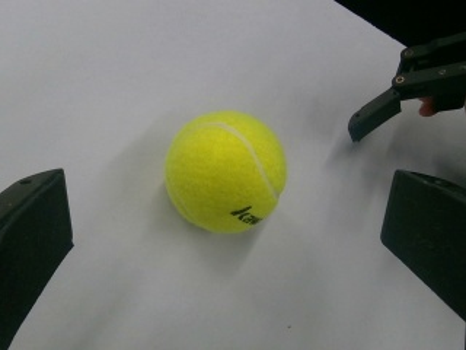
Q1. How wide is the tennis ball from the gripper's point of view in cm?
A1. 6.0 centimetres

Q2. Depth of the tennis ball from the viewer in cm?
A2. 14.6 centimetres

